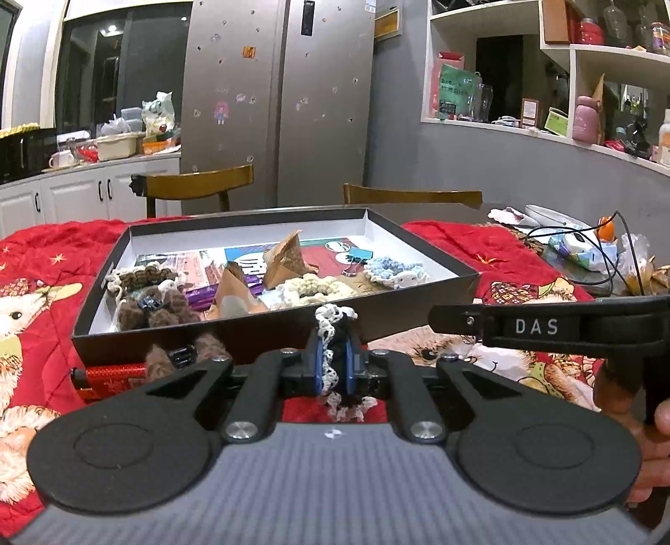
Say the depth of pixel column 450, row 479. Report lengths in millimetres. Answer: It's about 44mm away.
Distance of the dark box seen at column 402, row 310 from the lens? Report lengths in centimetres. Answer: Roughly 23.5cm.
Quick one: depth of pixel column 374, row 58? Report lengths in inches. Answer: Pixel column 374, row 58 sits about 58.3in away.
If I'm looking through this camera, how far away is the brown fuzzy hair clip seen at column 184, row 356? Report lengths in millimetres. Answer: Its depth is about 155mm.
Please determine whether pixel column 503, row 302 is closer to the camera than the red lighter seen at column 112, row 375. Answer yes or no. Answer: No
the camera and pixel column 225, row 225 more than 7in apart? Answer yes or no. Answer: Yes
